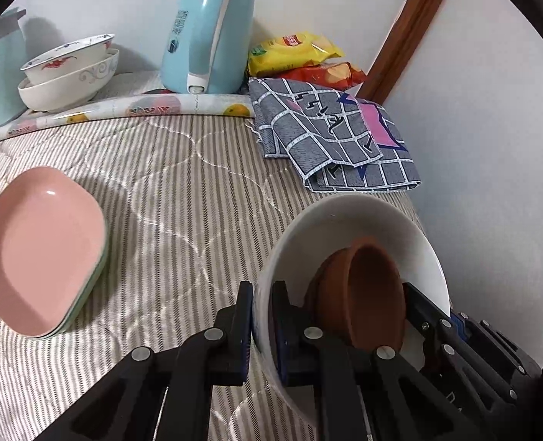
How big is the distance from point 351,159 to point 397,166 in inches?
3.73

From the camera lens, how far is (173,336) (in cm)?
16.0

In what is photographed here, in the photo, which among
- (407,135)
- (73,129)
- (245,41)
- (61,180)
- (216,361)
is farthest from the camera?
(407,135)

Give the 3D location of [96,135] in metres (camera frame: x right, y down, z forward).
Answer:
(-0.235, -0.119, 0.240)

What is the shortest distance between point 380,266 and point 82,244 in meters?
0.234

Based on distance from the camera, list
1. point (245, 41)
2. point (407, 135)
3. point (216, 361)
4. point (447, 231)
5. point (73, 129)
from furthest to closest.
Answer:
1. point (407, 135)
2. point (447, 231)
3. point (245, 41)
4. point (73, 129)
5. point (216, 361)

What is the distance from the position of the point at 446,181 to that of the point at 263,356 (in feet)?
1.662

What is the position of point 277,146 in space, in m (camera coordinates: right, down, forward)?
(0.008, -0.094, 0.291)

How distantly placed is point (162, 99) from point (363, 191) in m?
0.316

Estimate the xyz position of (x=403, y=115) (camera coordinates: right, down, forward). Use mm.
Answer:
(327, -261, 475)

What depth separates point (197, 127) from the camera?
11.70 inches

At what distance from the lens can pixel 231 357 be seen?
0.224 feet

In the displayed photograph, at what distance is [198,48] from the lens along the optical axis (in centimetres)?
21.9

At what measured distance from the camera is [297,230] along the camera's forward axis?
0.102m

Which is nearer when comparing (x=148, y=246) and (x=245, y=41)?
(x=148, y=246)

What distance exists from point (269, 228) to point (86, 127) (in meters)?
0.300

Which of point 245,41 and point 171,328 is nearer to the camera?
point 171,328

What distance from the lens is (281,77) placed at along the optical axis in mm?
375

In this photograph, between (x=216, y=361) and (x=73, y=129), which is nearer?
(x=216, y=361)

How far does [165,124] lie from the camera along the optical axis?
284 mm

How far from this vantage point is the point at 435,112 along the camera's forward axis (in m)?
0.385

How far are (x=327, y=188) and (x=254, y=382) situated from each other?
0.781 ft

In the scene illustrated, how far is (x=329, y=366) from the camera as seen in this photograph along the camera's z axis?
0.198ft
